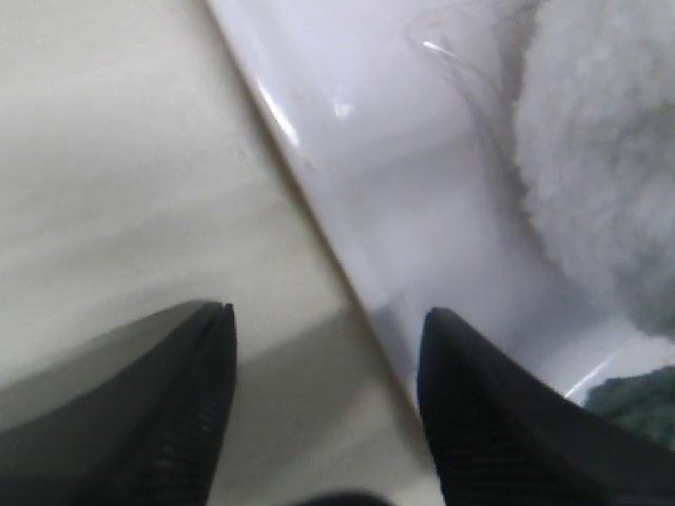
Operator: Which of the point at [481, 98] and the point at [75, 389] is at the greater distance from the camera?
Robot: The point at [481, 98]
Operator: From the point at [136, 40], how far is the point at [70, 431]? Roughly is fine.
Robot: 9 cm
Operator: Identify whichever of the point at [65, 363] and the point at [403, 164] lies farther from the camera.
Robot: The point at [403, 164]
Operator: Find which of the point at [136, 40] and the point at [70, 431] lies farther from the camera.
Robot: The point at [136, 40]
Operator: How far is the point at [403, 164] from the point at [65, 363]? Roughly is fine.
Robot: 10 cm
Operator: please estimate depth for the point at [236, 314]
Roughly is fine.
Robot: 13 cm
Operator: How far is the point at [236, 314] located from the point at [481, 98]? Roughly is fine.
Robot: 9 cm
